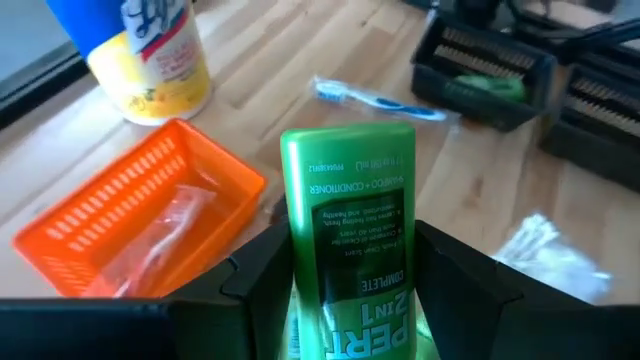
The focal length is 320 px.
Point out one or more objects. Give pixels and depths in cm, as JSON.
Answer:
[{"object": "bottle", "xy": [352, 240], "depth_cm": 8.5}, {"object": "toothbrush", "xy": [378, 98], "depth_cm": 39.8}]

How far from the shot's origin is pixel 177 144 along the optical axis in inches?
11.93

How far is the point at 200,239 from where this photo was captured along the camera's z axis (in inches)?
11.42

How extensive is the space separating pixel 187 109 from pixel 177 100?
0.02 meters

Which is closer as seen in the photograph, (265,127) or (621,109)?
(265,127)

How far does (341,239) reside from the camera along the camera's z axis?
85 mm

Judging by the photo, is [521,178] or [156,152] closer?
[156,152]

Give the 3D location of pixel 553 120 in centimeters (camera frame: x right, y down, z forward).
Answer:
(25.5, -6.9, 35.3)

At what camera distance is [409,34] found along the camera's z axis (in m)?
0.47

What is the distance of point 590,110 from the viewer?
40.5 centimetres

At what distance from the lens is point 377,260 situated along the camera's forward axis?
0.286 ft

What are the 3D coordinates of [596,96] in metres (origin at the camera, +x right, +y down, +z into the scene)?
(0.346, -0.109, 0.405)

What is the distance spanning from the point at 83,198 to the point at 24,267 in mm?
86

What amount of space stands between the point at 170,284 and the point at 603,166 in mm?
449

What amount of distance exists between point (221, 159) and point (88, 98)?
210 millimetres

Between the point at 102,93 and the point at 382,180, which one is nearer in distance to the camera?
the point at 382,180

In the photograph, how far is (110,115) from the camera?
35.6cm

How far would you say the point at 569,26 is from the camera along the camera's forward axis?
1.581 ft
